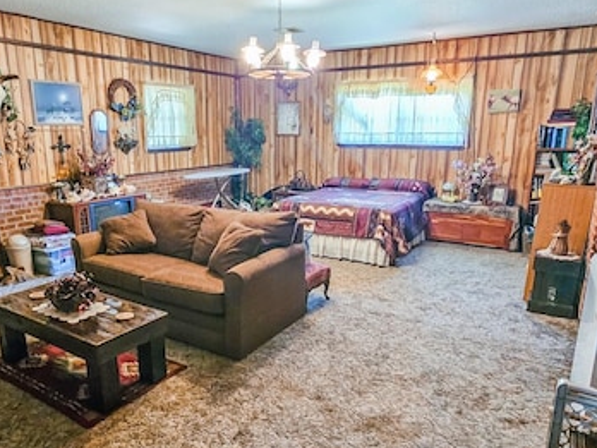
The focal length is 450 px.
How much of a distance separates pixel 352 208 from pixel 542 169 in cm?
259

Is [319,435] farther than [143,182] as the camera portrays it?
No

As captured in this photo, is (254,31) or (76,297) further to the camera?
(254,31)

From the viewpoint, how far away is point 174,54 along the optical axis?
6328 mm

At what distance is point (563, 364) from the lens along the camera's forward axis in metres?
2.99

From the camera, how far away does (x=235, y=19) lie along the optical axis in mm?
4809

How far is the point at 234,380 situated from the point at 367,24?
14.2ft

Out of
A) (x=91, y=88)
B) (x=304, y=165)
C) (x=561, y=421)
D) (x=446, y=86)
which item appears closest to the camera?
(x=561, y=421)

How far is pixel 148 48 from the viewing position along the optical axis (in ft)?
19.3

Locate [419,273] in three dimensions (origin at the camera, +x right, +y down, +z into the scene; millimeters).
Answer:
(1248, 528, 4827)

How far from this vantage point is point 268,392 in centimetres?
254

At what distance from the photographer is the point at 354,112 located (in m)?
7.07

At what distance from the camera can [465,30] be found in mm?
5750

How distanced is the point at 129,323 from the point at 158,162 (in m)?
4.25

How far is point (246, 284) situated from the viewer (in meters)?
2.83

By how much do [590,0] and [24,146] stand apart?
5709 millimetres

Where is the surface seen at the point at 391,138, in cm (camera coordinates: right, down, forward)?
(137, -128, 688)

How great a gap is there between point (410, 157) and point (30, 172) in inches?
201

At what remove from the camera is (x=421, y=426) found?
232 centimetres

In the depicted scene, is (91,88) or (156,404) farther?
(91,88)

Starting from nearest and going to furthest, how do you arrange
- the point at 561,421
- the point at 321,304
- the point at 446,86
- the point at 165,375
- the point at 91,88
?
the point at 561,421
the point at 165,375
the point at 321,304
the point at 91,88
the point at 446,86

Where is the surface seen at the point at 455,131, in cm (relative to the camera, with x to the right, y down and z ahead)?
(215, -128, 648)

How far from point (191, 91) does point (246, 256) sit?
439cm
